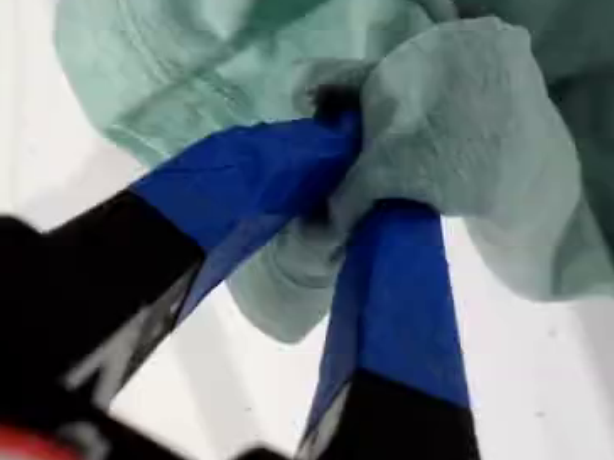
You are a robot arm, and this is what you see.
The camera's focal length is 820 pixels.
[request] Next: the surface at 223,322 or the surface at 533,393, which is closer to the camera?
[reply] the surface at 533,393
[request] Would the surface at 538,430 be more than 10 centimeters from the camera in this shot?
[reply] yep
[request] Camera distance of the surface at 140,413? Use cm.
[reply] 40.7 centimeters
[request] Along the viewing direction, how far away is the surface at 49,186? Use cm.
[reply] 40.9 centimeters
